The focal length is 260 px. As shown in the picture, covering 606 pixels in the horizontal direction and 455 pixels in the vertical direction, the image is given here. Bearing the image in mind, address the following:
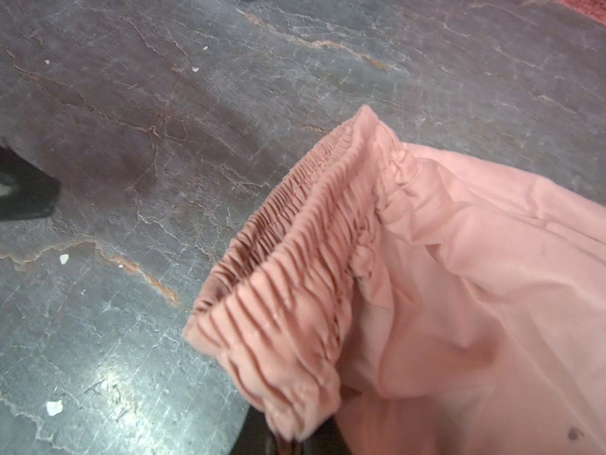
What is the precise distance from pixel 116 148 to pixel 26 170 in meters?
0.104

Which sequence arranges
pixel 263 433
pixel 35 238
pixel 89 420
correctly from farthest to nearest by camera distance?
pixel 35 238 > pixel 89 420 > pixel 263 433

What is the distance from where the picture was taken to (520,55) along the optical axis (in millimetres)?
281

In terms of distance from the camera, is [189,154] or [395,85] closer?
[189,154]

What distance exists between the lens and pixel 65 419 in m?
0.129

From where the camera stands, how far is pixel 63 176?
178 millimetres

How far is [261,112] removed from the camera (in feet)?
0.719

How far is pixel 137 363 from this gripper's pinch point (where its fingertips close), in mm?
103

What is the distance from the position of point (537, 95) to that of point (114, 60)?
15.96 inches

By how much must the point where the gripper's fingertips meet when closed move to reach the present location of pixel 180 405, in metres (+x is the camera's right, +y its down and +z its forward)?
(-0.060, 0.044, 0.043)

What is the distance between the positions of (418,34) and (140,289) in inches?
13.66

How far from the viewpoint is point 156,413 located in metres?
0.135

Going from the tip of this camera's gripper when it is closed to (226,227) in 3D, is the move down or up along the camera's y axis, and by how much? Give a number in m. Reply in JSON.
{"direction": "up", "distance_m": 0.048}

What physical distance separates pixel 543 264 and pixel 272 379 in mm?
188

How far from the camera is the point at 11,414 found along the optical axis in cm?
12.7

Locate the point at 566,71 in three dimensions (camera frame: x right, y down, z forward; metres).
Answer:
(0.267, -0.149, 0.278)

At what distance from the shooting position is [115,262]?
0.160 m

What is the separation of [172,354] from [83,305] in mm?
64

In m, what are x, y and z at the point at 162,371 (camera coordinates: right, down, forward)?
(-0.081, 0.077, 0.142)

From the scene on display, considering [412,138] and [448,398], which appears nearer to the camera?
[448,398]

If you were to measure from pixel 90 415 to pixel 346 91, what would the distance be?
284 millimetres

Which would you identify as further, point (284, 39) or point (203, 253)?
point (284, 39)

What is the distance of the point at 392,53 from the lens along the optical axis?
10.40 inches

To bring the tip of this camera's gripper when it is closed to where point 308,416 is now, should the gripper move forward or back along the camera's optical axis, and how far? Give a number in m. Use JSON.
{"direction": "back", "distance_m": 0.030}

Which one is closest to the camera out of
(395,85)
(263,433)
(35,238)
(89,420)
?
(263,433)

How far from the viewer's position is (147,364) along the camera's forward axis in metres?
0.143

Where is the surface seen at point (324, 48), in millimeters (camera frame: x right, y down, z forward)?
(21, -170, 258)
